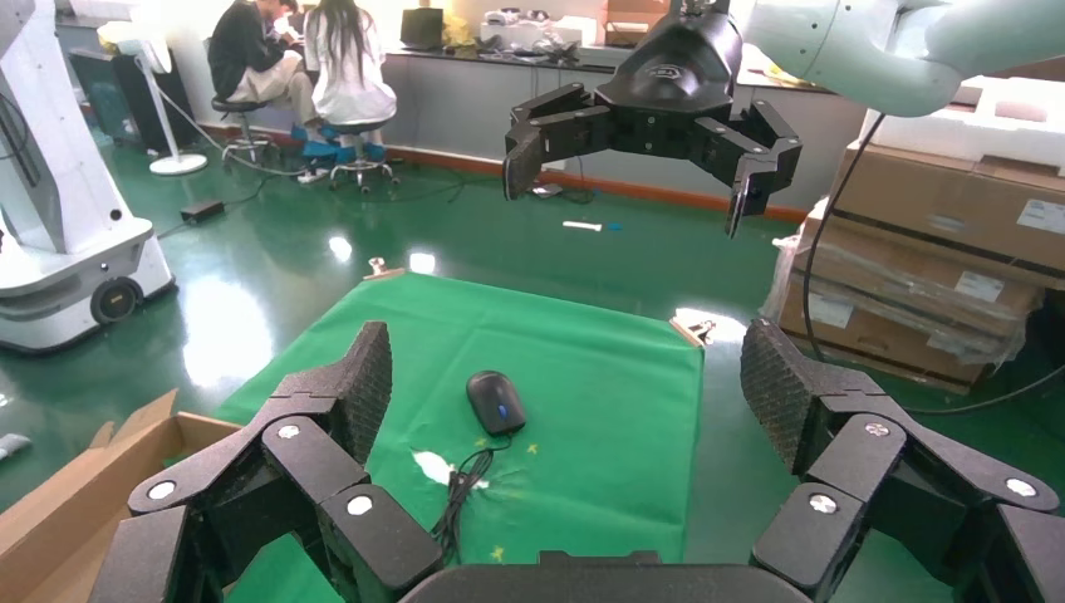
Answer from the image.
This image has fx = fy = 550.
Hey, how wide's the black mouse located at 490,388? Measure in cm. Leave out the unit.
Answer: 5.7
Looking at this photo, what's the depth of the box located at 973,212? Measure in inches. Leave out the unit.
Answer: 59.8
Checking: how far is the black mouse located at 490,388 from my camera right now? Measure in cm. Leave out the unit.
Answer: 67.8
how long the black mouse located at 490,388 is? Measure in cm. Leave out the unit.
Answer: 8.5
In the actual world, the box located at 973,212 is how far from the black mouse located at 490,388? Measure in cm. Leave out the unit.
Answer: 158.4
